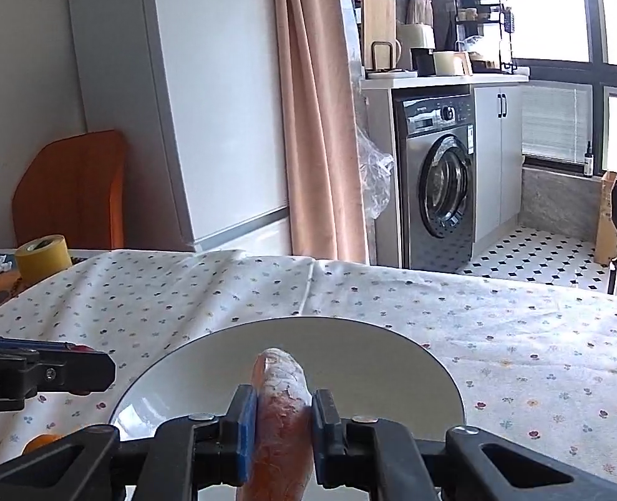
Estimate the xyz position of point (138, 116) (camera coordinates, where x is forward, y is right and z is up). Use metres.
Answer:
(1.110, -0.433, 0.351)

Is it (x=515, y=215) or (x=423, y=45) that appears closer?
(x=423, y=45)

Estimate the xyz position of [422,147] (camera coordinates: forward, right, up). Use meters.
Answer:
(1.740, 0.439, 0.400)

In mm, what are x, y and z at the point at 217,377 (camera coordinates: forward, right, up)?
(320, -65, -90)

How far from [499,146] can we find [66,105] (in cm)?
201.7

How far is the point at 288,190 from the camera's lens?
132.4 cm

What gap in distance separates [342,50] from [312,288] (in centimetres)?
99.5

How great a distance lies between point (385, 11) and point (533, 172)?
57.30 inches

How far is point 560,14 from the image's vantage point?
7.122ft

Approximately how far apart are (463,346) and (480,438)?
29.3 cm

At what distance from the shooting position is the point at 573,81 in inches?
88.27

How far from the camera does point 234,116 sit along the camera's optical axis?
1149mm

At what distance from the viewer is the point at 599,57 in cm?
206.9

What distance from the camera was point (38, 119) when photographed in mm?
1255

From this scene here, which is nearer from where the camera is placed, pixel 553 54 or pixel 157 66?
pixel 157 66

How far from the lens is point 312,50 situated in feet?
4.002

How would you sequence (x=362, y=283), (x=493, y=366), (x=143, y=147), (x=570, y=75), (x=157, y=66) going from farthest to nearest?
(x=570, y=75)
(x=143, y=147)
(x=157, y=66)
(x=362, y=283)
(x=493, y=366)

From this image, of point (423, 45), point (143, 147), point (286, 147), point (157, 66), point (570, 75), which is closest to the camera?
point (157, 66)

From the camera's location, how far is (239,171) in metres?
1.192

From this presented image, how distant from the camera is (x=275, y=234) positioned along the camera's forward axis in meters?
1.314

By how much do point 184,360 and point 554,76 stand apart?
275.3 cm

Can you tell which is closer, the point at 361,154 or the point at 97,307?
the point at 97,307

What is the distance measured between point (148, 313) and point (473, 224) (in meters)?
1.982
